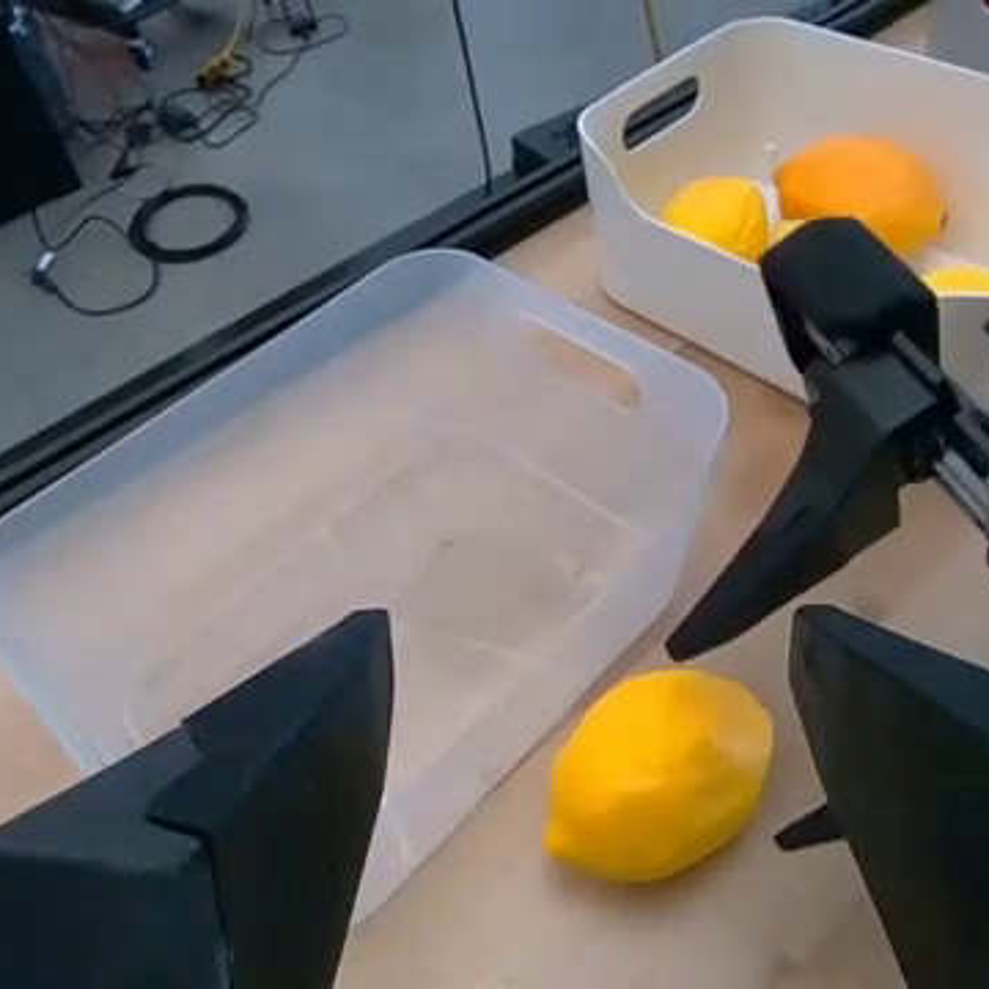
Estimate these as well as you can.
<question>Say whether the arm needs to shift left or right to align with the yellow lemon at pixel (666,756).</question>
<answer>right</answer>
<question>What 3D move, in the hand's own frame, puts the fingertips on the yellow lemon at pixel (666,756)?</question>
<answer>right: 32 mm, down: 87 mm, forward: 101 mm</answer>
